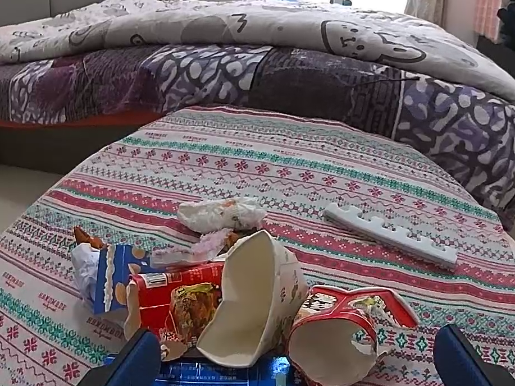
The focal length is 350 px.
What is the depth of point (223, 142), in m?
0.473
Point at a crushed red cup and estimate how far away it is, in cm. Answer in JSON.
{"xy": [344, 339], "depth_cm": 19.6}
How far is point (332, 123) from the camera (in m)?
0.569
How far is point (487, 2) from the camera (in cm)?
158.4
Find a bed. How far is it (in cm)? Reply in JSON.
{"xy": [249, 61], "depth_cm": 59.6}
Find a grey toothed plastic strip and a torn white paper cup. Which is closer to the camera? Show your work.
Grey toothed plastic strip: at (389, 233), depth ≈ 34.7 cm
Torn white paper cup: at (257, 300), depth ≈ 20.3 cm
Comparison: 20.3 < 34.7
Closer: torn white paper cup
